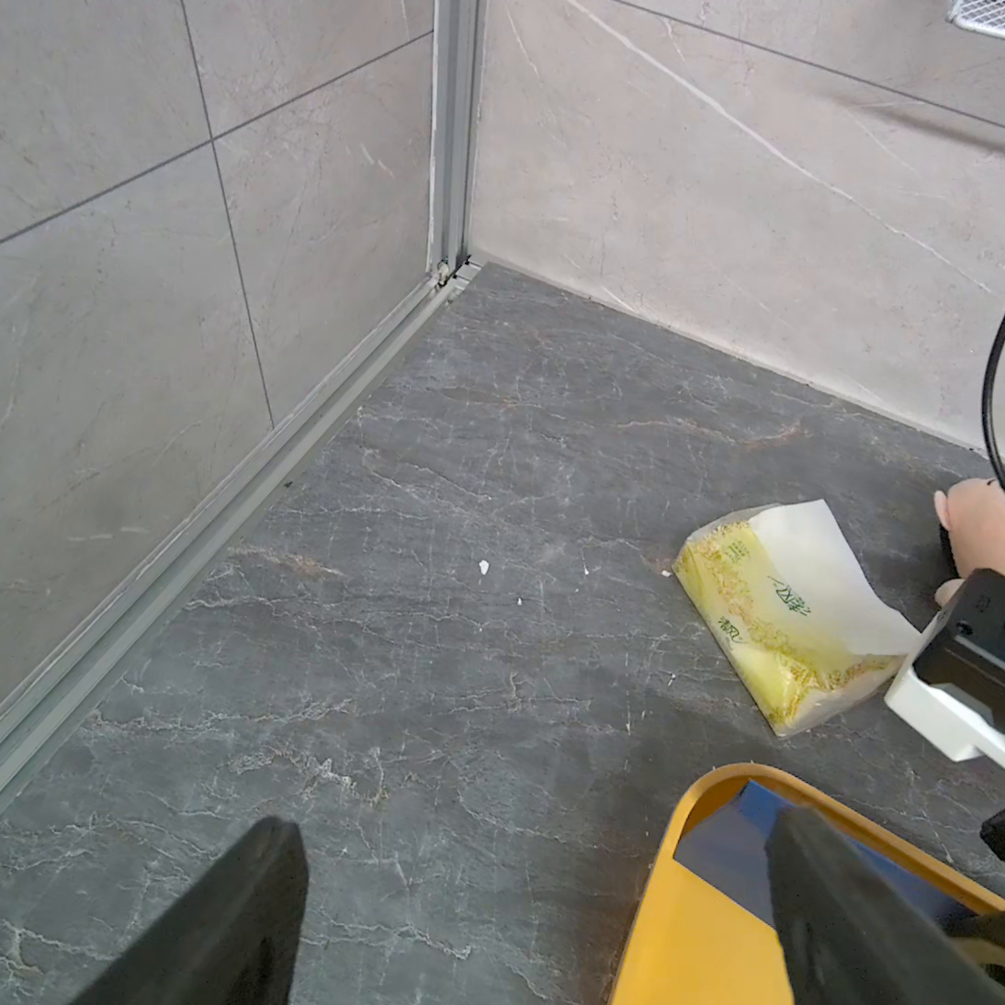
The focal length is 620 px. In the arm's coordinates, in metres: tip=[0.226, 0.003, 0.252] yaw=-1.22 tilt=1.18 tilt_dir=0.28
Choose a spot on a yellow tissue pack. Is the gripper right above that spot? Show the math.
Yellow tissue pack: at (816, 641)
Spot straight below the gripper: (450, 995)
Gap right in the picture ≈ 0.199 m
Gap up in the picture ≈ 0.154 m
Picture right, in the arm's axes = (cos(yaw), sin(yaw)) = (cos(-1.22), sin(-1.22)) = (0.344, -0.939)
Picture up, in the arm's axes = (-sin(yaw), cos(yaw)) = (0.939, 0.344)
Move = gap right × picture right + gap up × picture up = 0.199 × (0.344, -0.939) + 0.154 × (0.939, 0.344) = (0.213, -0.134) m
New position = tip + move = (0.226, 0.003) + (0.213, -0.134) = (0.439, -0.131) m
Distance to move = √(0.213² + (-0.134)²) = 0.252 m
Lined up (within 0.02 m)? 0.252 ≥ 0.02, so no
